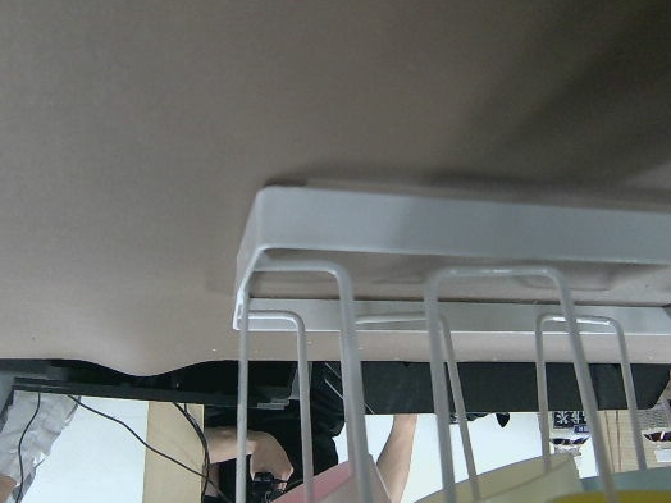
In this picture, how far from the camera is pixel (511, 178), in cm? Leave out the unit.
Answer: 13.6
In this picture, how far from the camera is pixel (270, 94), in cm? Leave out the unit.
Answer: 10.0
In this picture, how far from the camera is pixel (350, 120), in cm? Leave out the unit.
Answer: 10.9
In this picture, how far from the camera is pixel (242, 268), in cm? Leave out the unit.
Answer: 16.7
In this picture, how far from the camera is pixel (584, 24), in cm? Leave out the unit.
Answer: 8.4
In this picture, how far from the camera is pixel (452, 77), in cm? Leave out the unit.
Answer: 9.6
